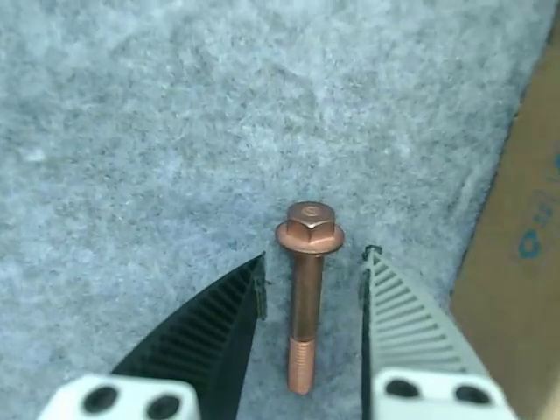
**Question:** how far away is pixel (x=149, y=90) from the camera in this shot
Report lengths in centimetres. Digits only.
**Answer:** 11.1

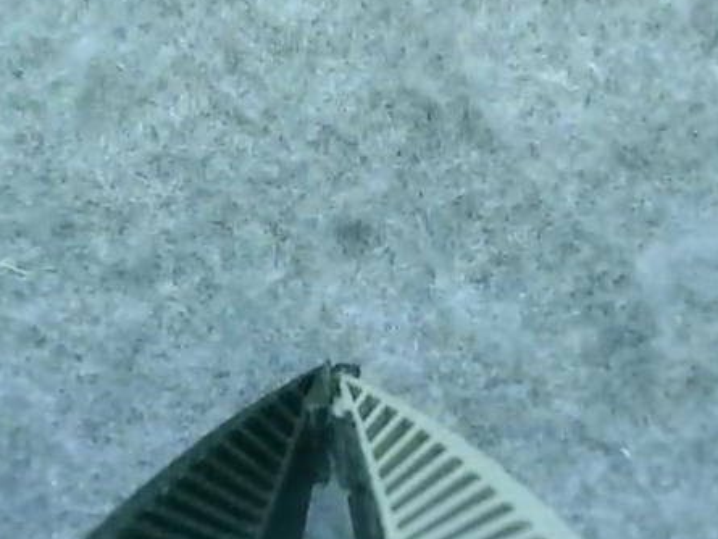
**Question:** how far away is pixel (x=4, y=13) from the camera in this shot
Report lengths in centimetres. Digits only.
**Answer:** 15.2

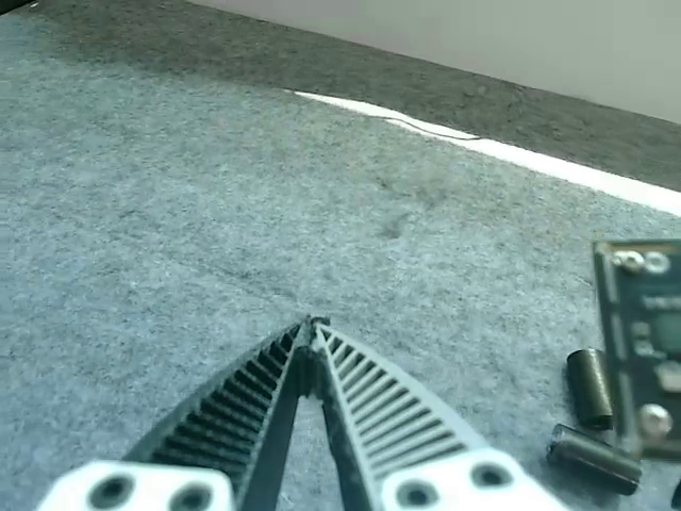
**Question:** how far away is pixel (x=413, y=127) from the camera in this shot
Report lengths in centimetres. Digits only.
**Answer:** 37.6

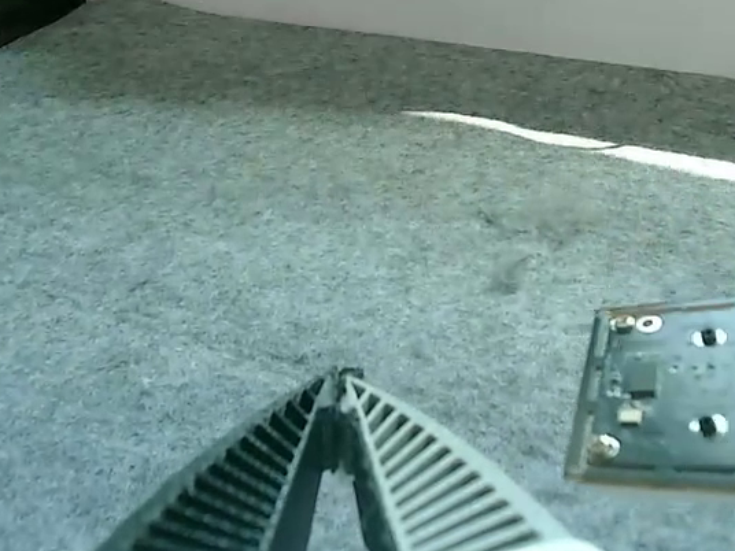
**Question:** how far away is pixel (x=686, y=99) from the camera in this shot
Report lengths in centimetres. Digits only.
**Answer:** 37.5

